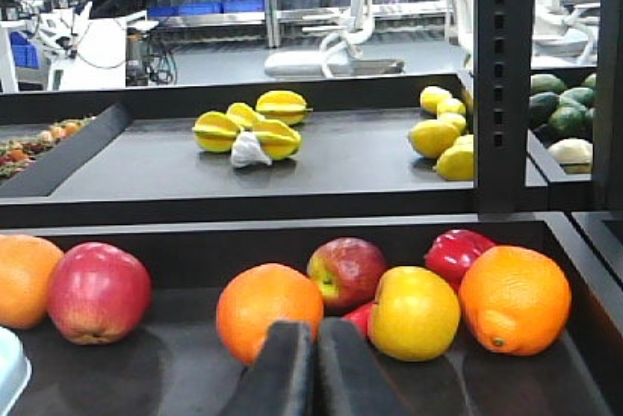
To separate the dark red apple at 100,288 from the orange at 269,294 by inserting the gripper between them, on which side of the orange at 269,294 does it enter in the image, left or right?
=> Left.
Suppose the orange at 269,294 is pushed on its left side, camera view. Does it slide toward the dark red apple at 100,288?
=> No.
